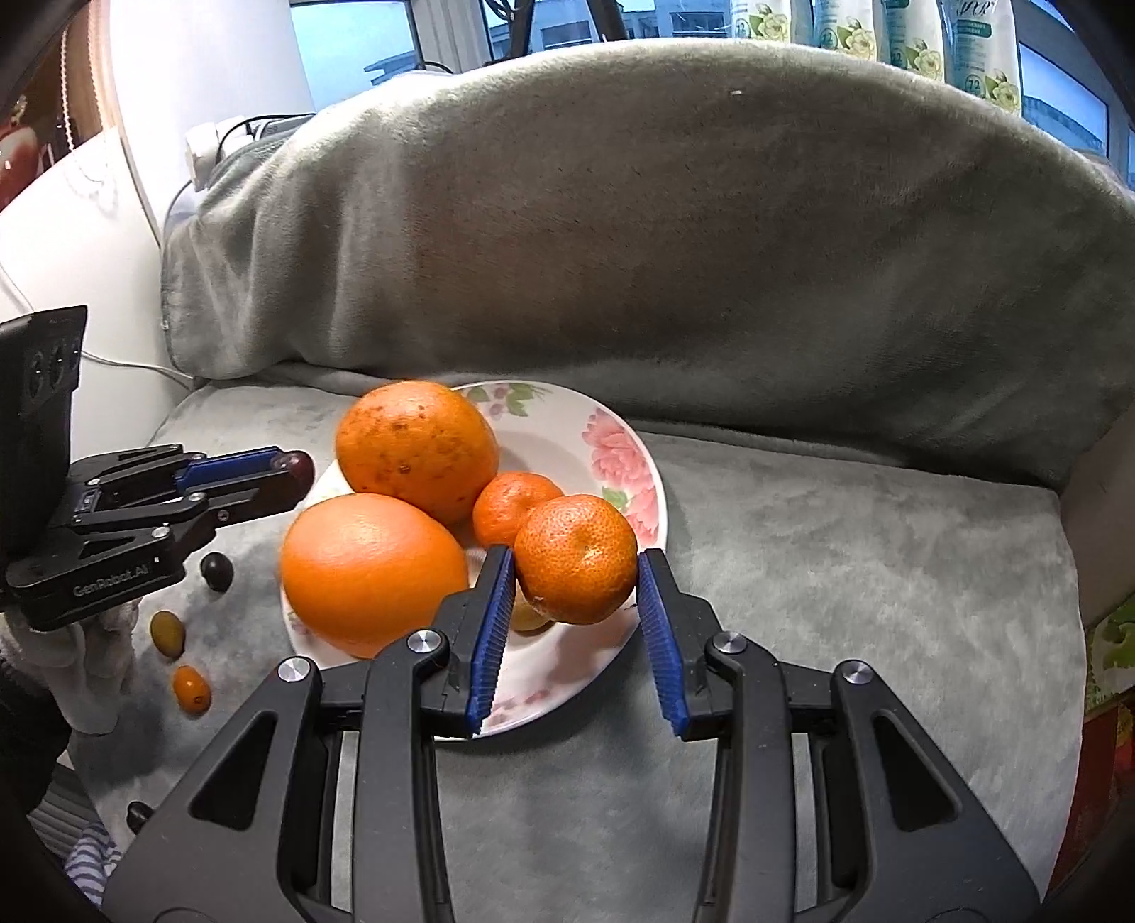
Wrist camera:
[request] To widen the gap between the small orange fruit at x=577, y=549 and the dark fruit at x=214, y=565 by nudging only the dark fruit at x=214, y=565, which side of the dark fruit at x=214, y=565 do you touch, left or right, in the camera's view?
(1) right
(2) left
[reply] 1
[request] Reading the scene left to right like a line of text, which comes first, the dark fruit at x=214, y=565 or the small orange fruit at x=577, y=549?
(1) the small orange fruit
(2) the dark fruit
[reply] 2
[request] If the dark fruit at x=214, y=565 and the small orange fruit at x=577, y=549 were lined up directly in front of the lens without changing how far each is from it, which would stay fully visible, the small orange fruit at x=577, y=549 or the dark fruit at x=214, y=565?
(1) the small orange fruit
(2) the dark fruit
[reply] 1
